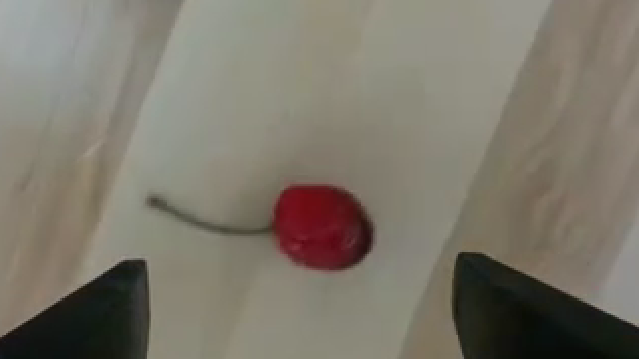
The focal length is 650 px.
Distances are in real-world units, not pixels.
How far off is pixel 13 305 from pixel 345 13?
0.12 m

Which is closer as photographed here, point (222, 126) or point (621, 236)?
point (222, 126)

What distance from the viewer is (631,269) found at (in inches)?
7.59

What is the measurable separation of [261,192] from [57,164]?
0.05 meters

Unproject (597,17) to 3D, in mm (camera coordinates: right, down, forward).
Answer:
(73, -43, 182)

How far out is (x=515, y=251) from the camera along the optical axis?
18.6 centimetres

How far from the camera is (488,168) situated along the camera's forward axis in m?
0.18

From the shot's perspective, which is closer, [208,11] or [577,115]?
[208,11]

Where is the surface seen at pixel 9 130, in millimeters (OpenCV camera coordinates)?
(-79, -13, 157)

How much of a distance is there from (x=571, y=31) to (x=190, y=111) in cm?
10.3

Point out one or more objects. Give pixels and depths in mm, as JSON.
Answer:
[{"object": "cherry", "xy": [321, 224], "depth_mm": 160}]

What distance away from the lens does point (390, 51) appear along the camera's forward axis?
17.3cm

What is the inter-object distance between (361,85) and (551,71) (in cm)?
5.1

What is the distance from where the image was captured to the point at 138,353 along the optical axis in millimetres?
94

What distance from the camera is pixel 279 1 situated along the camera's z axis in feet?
0.54

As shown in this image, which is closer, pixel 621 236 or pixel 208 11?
pixel 208 11

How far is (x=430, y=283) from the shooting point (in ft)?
0.60

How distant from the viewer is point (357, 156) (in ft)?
0.57
